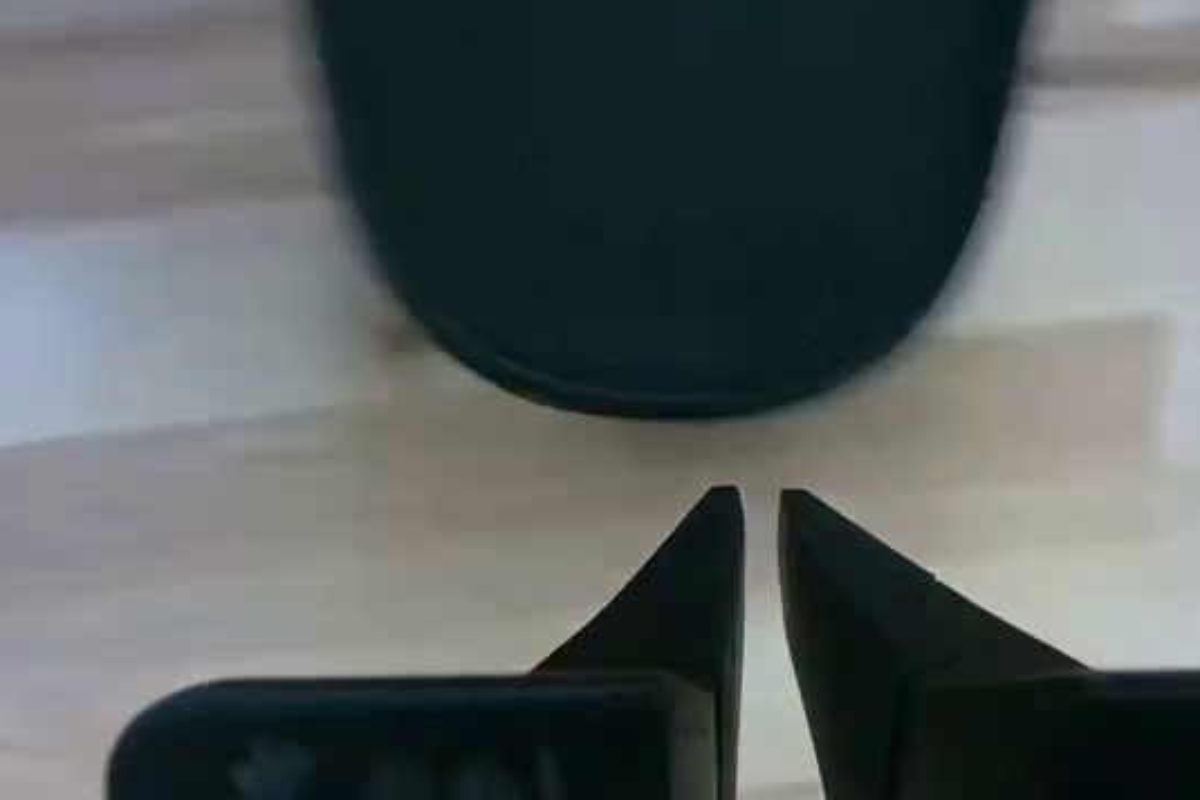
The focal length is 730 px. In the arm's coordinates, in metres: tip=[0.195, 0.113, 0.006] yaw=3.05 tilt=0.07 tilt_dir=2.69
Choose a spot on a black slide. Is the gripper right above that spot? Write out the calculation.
Black slide: at (669, 173)
Spot straight below the gripper: (759, 456)
Offset right in the image ~ -0.015 m
Offset up in the image ~ 0.048 m
Image right, in the arm's axes = (cos(yaw), sin(yaw)) = (cos(3.05), sin(3.05)) = (-0.996, 0.091)
Image up, in the arm's axes = (-sin(yaw), cos(yaw)) = (-0.091, -0.996)
Move = offset right * image right + offset up * image up = -0.015 * (-0.996, 0.091) + 0.048 * (-0.091, -0.996) = (0.011, -0.049) m
Target = tip + move = (0.195, 0.113) + (0.011, -0.049) = (0.206, 0.064) m
Distance to move = sqrt(0.011**2 + (-0.049)**2) = 0.050 m
Lined up (within 0.02 m)? 0.050 >= 0.02, so no
